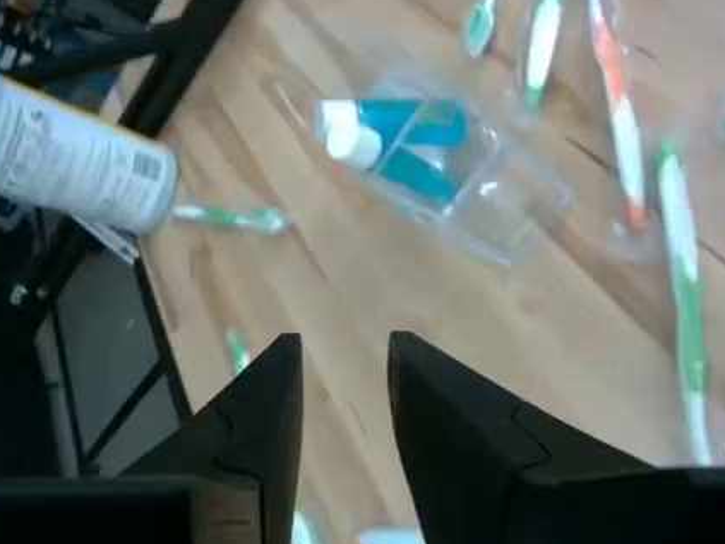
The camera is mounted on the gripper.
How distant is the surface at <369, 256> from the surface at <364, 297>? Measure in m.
About 0.029 m apart.
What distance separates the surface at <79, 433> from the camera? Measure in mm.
Approximately 2314 mm.
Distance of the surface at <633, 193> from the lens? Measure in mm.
Somewhere near 292 mm.
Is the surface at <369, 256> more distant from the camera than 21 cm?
yes
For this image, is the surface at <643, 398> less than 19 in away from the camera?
yes
